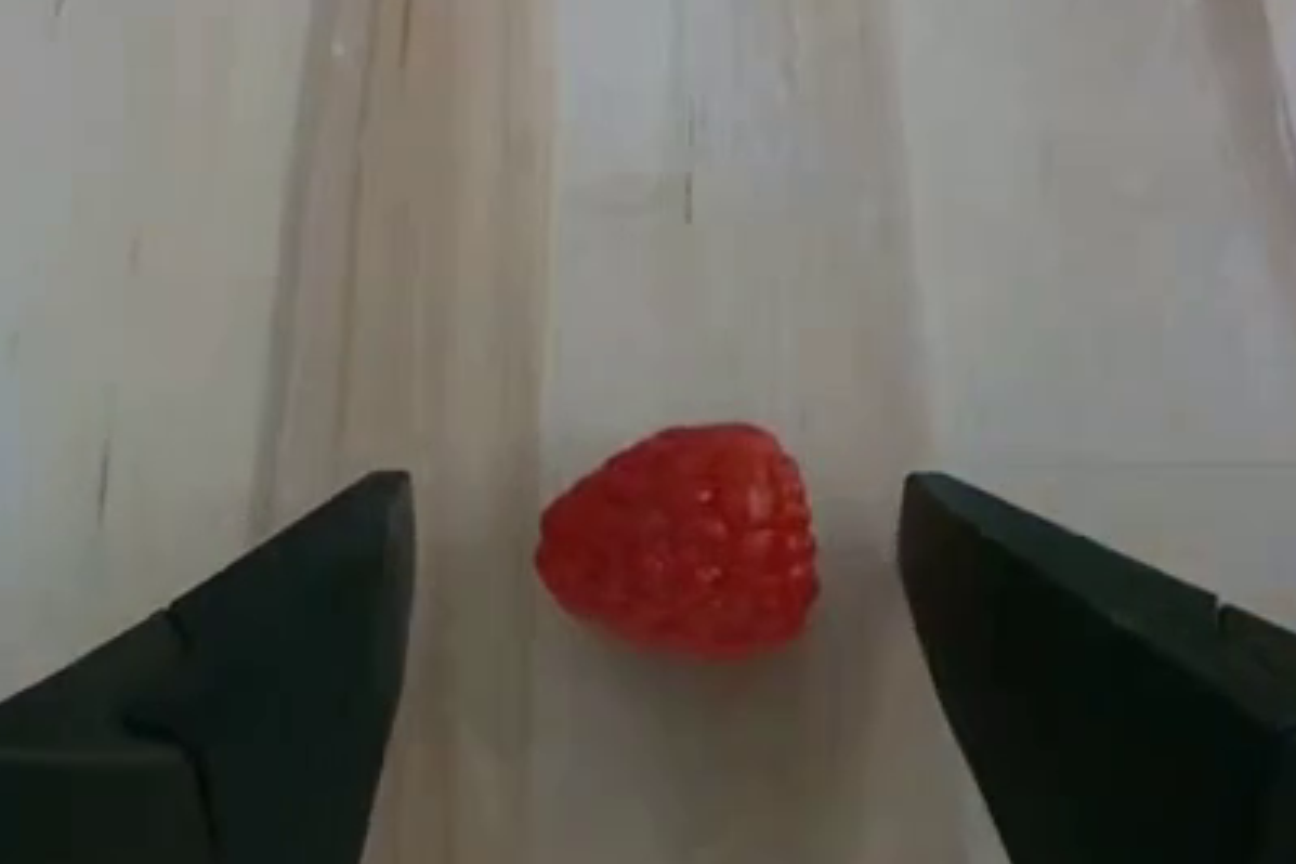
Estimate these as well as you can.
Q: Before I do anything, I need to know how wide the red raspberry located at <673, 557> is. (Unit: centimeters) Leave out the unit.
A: 2.8
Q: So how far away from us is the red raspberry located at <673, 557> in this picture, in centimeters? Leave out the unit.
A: 10.1
